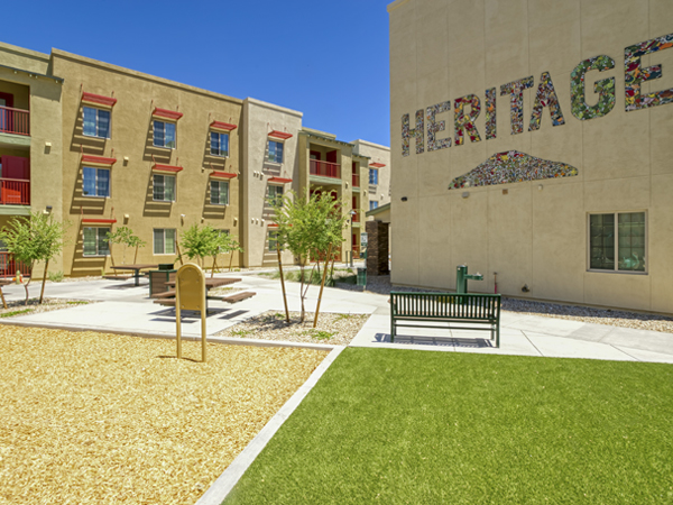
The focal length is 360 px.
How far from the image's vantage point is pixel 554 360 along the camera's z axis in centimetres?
564

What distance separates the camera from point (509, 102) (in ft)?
37.4

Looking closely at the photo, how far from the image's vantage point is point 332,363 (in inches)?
221

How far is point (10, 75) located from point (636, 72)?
978 inches

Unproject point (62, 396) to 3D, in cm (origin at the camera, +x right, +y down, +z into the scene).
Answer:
(-340, 179, 448)

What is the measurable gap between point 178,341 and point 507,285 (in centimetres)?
986

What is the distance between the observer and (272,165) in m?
26.6

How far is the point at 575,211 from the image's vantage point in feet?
33.4

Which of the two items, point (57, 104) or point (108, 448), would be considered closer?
point (108, 448)

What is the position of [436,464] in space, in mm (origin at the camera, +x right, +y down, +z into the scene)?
(854, 1798, 3078)

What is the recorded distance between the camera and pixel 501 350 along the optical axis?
6.18 metres

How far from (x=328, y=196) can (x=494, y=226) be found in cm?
653

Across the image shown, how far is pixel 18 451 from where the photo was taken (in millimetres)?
3320

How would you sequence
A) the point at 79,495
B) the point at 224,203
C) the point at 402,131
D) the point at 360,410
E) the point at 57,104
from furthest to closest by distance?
the point at 224,203 > the point at 57,104 > the point at 402,131 > the point at 360,410 > the point at 79,495

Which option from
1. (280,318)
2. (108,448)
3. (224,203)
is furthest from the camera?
(224,203)

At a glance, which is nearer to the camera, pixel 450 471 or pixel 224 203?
pixel 450 471

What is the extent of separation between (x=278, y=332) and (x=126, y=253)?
17.0 m

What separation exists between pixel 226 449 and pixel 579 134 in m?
11.5

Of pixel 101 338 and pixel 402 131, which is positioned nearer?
pixel 101 338

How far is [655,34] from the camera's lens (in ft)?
29.7

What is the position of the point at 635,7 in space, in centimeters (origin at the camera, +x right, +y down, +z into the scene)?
(770, -631, 932)

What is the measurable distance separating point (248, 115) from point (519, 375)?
2460cm

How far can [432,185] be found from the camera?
13.3 metres
